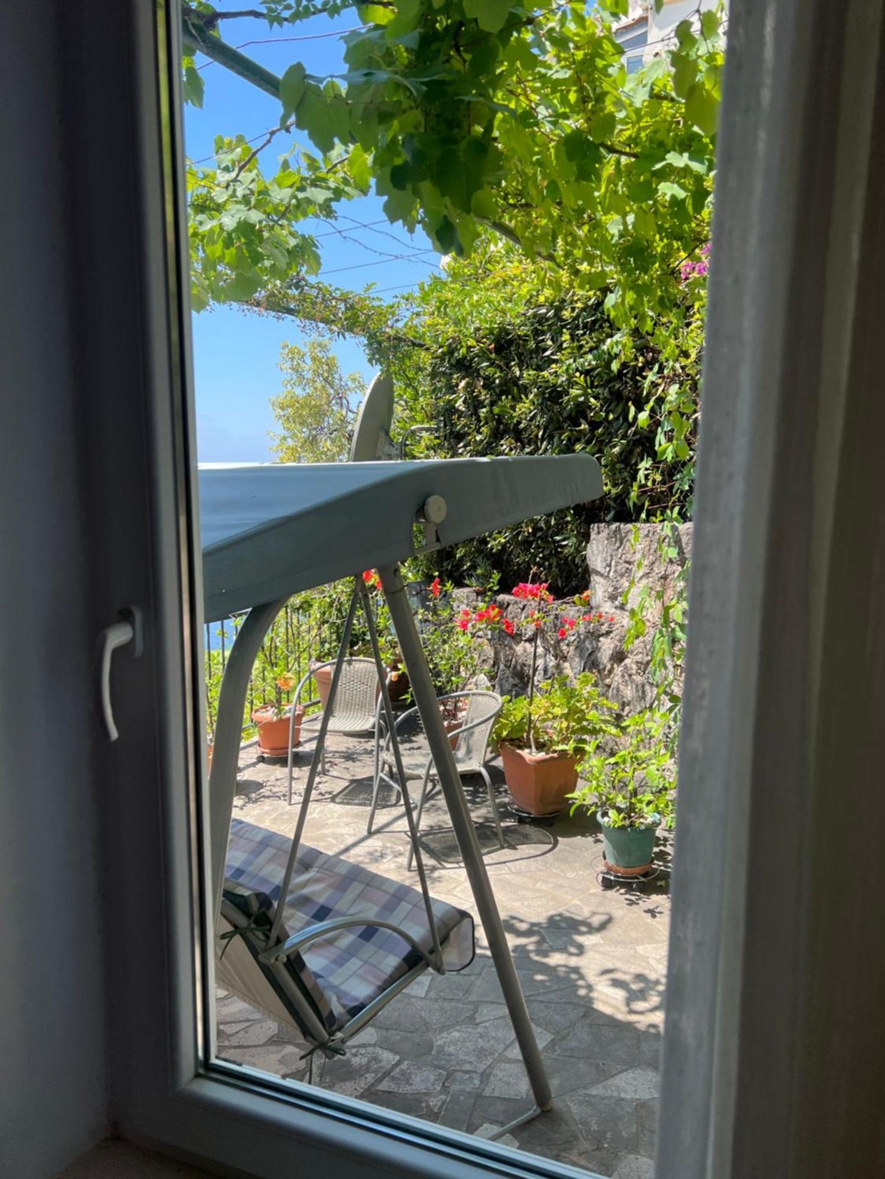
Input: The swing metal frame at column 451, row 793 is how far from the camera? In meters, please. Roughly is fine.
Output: 2.90 m
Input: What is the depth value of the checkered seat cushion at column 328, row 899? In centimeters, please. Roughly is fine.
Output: 333 cm
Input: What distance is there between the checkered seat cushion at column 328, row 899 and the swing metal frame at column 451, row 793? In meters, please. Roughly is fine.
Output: 0.68 m
